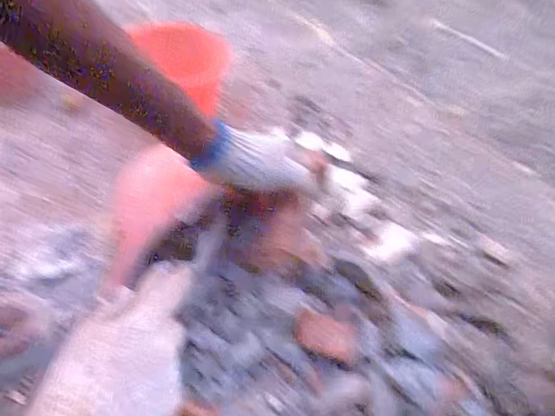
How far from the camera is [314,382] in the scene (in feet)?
1.520

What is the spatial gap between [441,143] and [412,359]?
63.4cm

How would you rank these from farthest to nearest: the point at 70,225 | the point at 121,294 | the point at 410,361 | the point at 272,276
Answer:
1. the point at 70,225
2. the point at 272,276
3. the point at 410,361
4. the point at 121,294

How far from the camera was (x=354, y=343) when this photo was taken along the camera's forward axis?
478mm

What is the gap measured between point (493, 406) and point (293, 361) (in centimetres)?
23.8

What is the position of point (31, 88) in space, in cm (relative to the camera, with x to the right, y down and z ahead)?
(-49.3, -23.9, 78.7)

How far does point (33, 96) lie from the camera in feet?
2.572

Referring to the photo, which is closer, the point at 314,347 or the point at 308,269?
the point at 314,347

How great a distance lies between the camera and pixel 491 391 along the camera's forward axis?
1.507 ft

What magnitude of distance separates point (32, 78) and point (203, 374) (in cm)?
68.3

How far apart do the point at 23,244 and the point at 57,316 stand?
0.158m

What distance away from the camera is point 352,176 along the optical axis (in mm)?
695

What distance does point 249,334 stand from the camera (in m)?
0.487

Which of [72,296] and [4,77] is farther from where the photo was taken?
[4,77]

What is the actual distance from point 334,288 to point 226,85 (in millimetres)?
532

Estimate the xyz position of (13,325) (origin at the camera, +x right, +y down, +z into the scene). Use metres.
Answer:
(-0.345, 0.154, 0.512)

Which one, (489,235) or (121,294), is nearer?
(121,294)

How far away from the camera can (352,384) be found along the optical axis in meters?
0.458

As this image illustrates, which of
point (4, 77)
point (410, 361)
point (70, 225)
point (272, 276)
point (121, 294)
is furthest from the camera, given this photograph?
point (4, 77)

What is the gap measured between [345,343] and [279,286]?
0.362 ft

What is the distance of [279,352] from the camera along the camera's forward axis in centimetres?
48.0

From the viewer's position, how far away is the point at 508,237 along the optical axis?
71.6cm

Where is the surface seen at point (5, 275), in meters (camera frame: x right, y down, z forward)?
(-0.395, 0.098, 0.570)
